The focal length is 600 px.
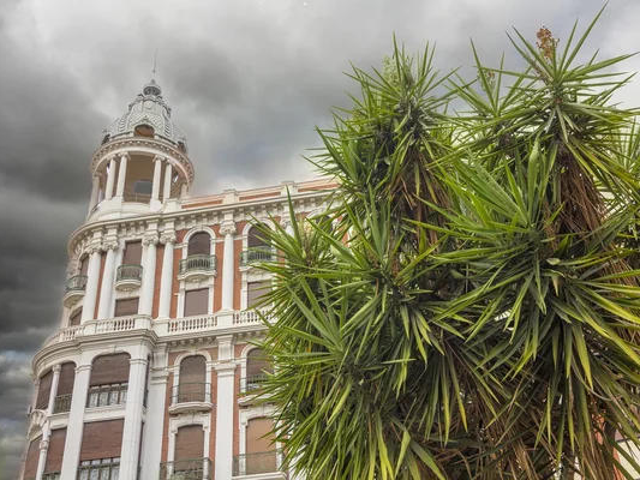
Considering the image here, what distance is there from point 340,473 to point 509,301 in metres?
3.59

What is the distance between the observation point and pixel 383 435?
29.0 ft

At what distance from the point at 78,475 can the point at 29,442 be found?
3.81m

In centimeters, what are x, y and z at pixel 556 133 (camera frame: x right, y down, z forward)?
(324, -145, 818)

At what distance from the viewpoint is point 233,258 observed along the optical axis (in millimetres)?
26865

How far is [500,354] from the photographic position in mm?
8226

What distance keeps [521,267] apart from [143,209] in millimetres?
24399

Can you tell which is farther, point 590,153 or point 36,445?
point 36,445

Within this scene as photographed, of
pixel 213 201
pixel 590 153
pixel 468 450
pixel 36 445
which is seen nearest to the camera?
pixel 590 153

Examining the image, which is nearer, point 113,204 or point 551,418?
point 551,418

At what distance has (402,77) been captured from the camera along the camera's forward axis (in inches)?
396

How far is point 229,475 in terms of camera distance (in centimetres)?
2162

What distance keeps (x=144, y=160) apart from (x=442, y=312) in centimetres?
2620

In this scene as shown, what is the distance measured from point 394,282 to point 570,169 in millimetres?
2911

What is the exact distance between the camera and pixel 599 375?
7494 millimetres

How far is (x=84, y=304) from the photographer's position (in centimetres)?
2599

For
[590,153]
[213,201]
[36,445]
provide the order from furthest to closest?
[213,201]
[36,445]
[590,153]

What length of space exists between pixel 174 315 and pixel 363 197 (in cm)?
1745

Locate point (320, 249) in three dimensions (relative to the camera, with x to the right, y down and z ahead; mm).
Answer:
(1, 158, 10579)

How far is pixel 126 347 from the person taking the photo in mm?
23632

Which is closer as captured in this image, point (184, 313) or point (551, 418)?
point (551, 418)

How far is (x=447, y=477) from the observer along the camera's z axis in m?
9.10

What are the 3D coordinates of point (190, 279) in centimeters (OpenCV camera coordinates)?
(-567, 171, 2639)
